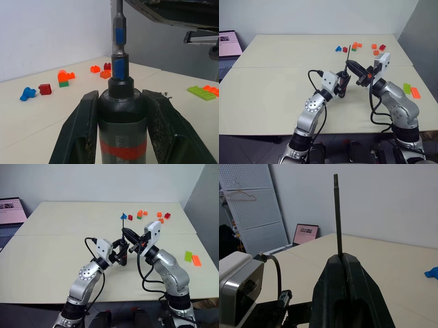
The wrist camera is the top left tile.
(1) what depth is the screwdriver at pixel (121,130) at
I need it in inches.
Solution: 3 in.
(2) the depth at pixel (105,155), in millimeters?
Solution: 90 mm.
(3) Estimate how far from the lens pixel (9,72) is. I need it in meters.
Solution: 0.55 m.
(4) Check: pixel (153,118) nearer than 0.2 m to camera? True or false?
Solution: True.
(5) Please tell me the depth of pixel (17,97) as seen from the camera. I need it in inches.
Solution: 16 in.
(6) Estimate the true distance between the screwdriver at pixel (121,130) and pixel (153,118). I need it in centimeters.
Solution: 2 cm.
